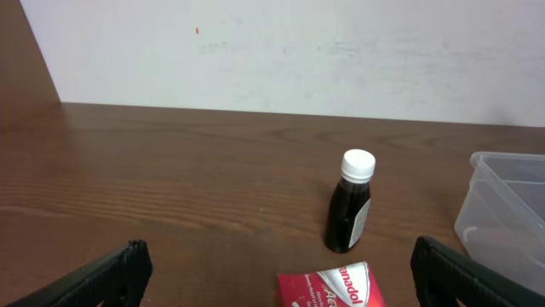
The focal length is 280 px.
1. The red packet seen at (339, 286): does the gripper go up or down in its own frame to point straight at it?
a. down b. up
a.
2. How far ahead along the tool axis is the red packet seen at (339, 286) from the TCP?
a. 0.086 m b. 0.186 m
a.
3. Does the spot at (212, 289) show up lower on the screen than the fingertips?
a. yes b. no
a.
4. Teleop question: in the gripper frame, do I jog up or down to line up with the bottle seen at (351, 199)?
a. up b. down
b.
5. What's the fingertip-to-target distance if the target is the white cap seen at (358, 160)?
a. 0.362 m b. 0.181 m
b.
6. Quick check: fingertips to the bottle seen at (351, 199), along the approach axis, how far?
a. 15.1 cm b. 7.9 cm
a.
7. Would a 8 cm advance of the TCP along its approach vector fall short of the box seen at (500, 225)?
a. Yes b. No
a.
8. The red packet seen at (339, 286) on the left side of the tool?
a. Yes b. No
b.
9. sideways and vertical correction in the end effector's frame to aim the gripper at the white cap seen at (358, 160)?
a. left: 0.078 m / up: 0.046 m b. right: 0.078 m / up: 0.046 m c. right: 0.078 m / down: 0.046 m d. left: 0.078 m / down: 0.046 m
c.
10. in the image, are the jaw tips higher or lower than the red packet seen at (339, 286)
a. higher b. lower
a.
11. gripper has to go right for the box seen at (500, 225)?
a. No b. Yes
b.
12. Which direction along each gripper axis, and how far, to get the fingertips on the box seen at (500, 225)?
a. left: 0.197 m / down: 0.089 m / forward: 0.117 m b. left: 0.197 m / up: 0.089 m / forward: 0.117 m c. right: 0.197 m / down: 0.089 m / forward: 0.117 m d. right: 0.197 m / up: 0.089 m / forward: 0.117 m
c.
